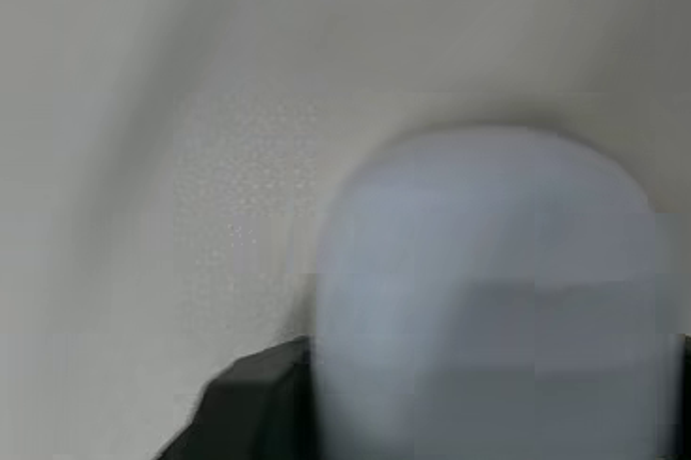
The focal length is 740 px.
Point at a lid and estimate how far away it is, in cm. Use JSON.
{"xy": [490, 285], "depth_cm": 7.8}
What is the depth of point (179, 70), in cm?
9.7
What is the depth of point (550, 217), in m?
0.080
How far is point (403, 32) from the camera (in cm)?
9.4
